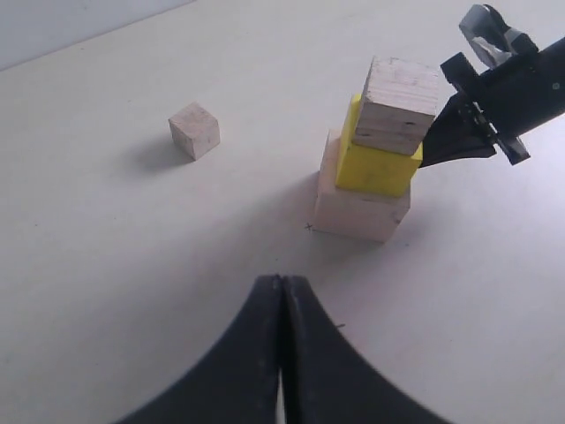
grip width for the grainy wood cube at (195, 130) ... 2 in.
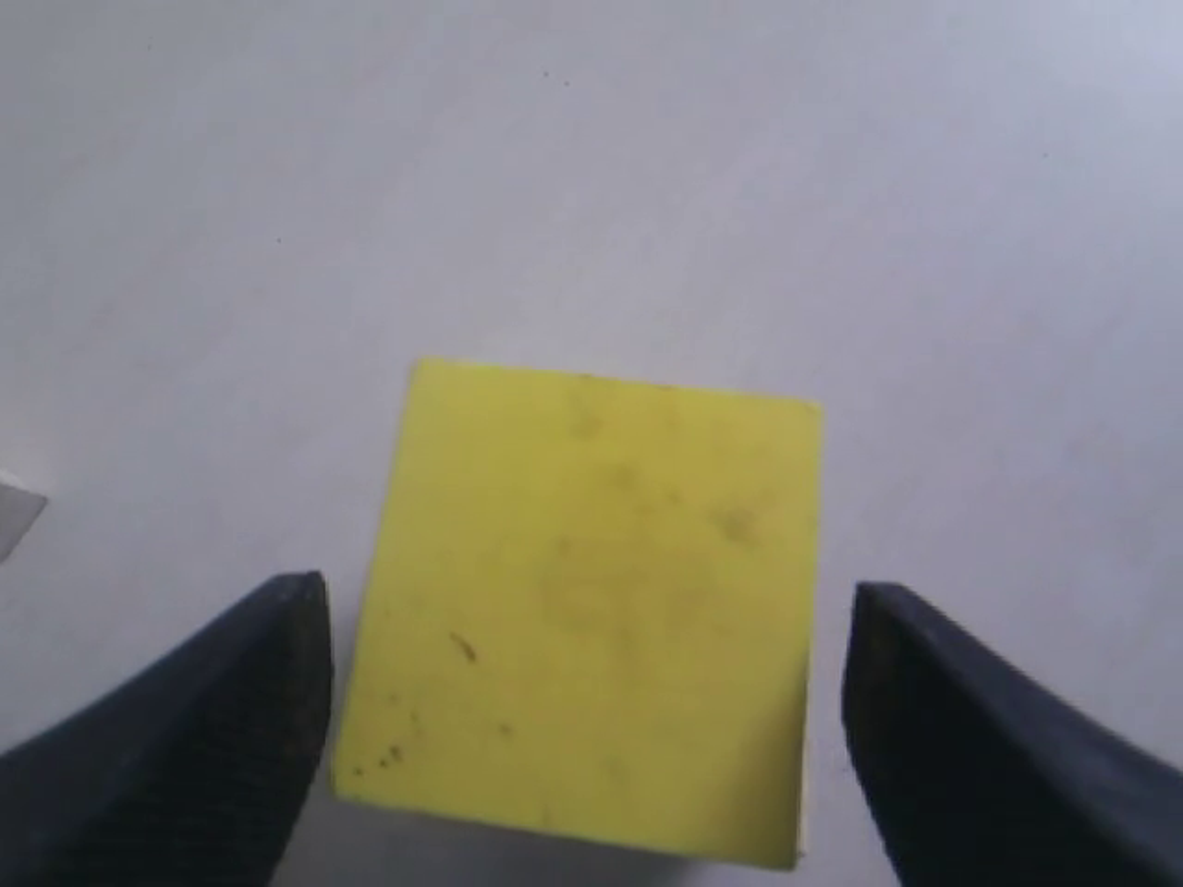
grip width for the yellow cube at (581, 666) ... 2 in.
